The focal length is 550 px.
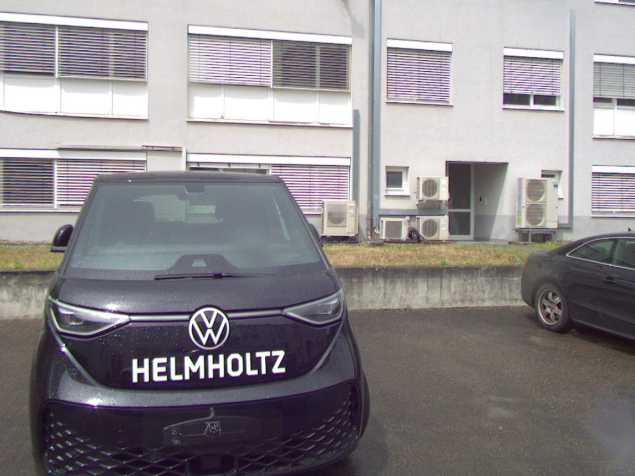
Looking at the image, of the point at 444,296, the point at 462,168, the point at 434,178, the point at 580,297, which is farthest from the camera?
the point at 462,168

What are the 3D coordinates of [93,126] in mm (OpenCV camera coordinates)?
(-5356, -2571, 12532)

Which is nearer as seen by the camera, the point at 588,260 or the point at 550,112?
the point at 588,260

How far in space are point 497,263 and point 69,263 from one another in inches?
305

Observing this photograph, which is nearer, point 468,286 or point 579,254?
point 579,254

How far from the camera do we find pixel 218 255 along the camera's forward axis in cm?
327

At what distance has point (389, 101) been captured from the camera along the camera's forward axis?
14.7 meters

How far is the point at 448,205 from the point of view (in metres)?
17.1

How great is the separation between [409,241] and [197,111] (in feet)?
20.5

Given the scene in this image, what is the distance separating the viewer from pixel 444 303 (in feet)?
30.1

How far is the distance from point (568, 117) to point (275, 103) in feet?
27.4

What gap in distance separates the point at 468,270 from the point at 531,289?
1197 mm

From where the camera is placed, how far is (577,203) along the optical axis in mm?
16366

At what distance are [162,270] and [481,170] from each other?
1529 cm

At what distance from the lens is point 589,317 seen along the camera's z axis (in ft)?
23.4

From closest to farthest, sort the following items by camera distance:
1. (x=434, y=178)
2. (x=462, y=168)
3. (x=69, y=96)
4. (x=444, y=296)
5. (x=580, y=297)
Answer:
(x=580, y=297), (x=444, y=296), (x=69, y=96), (x=434, y=178), (x=462, y=168)

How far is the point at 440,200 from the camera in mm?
14901

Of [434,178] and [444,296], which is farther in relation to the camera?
[434,178]

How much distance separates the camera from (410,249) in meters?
12.3

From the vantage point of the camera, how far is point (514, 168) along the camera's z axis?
15.8 m

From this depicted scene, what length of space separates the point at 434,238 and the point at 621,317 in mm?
7938

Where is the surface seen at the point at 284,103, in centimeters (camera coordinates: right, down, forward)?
(-86, -334, 1403)

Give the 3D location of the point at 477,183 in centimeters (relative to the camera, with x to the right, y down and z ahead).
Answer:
(482, -160, 1727)
